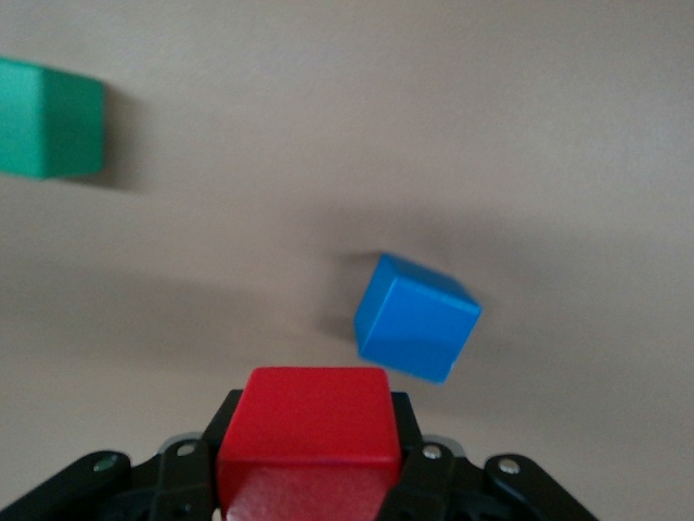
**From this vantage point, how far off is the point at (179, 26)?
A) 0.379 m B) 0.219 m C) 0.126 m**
B

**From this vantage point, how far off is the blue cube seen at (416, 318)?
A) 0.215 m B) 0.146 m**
A

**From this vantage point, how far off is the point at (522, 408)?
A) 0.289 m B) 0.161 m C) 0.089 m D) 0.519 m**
A

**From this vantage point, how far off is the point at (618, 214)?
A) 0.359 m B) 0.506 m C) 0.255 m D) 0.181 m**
C

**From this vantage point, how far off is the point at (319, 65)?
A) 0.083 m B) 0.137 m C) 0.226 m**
C

